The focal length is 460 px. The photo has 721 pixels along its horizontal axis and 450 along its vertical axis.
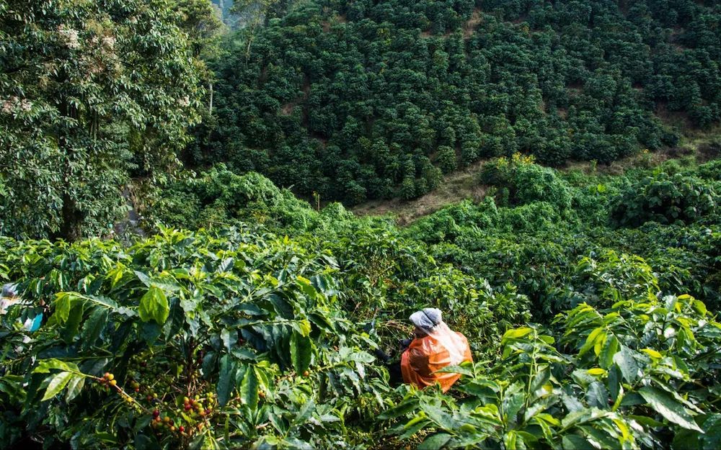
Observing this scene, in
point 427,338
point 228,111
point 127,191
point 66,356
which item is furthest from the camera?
point 228,111

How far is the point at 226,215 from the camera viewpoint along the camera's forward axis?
42.0 feet

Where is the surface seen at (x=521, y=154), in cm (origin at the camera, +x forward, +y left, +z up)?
(1761, -619, 271)

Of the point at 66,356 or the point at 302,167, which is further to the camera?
the point at 302,167

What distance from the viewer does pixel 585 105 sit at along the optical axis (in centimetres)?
1877

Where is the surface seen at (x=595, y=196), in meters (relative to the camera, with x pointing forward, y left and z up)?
(14.77, -7.56, 0.91)

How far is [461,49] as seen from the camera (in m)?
20.8

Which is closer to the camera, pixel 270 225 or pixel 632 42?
pixel 270 225

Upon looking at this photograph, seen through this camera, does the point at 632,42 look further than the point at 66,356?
Yes

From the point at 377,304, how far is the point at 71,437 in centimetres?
249

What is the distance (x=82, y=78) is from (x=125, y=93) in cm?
75

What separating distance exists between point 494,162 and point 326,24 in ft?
41.8

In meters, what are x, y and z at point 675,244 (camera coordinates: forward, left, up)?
(7.22, -4.95, -0.31)

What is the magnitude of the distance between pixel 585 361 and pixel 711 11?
26.6m

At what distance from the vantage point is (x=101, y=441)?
4.87 ft

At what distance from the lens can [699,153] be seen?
16.9 meters

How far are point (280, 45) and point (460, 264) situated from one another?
64.5 ft

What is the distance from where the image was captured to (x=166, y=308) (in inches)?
52.8

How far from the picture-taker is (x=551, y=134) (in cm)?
1791

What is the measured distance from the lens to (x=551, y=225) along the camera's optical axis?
1307 cm

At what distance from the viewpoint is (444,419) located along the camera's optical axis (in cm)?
132

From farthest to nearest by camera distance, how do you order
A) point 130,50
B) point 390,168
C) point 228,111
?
point 228,111, point 390,168, point 130,50

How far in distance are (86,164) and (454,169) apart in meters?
12.7
